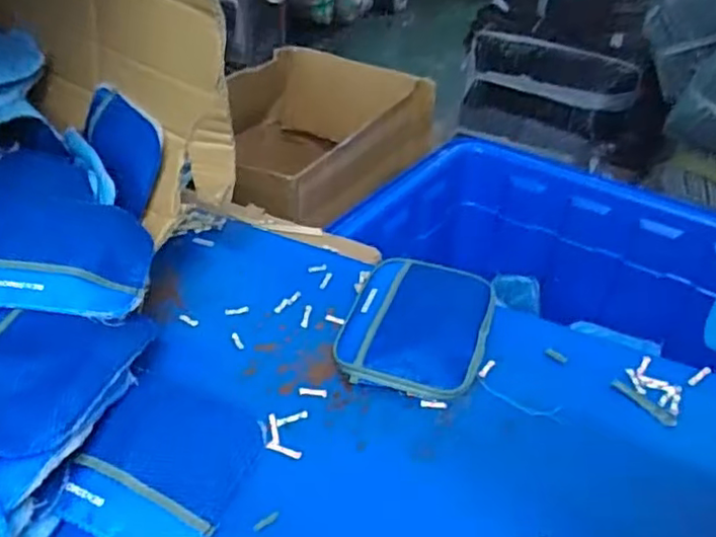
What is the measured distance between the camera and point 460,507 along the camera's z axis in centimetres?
49.6

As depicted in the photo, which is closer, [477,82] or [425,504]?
[425,504]

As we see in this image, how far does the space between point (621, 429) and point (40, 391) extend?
0.472 m

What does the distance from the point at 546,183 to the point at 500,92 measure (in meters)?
1.040

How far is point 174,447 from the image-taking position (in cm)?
51.5

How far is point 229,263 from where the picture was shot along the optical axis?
0.757 m

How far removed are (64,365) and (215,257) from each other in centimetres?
28.9

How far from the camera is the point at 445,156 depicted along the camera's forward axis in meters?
1.363

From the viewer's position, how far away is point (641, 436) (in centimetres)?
54.9

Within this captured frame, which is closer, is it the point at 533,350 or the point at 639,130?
the point at 533,350

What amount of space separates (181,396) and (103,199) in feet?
0.818

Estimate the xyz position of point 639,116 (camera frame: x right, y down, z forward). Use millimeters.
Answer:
(937, -509, 2191)

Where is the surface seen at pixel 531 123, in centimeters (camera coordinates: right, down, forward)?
(60.9, -51.2, 229.9)

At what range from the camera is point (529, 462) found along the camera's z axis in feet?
1.743

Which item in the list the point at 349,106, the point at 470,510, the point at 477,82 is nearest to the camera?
the point at 470,510

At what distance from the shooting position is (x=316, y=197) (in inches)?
45.46

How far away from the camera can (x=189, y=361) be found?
1.995 ft

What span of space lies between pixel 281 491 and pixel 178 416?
0.113 meters

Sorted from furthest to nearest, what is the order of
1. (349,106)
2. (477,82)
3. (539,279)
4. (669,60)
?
(477,82) > (669,60) > (349,106) > (539,279)

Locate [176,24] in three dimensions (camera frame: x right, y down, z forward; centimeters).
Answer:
(-16.9, -22.7, 59.4)

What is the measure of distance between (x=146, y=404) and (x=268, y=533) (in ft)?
0.517

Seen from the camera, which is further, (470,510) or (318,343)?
(318,343)

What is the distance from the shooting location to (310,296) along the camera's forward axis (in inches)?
27.77
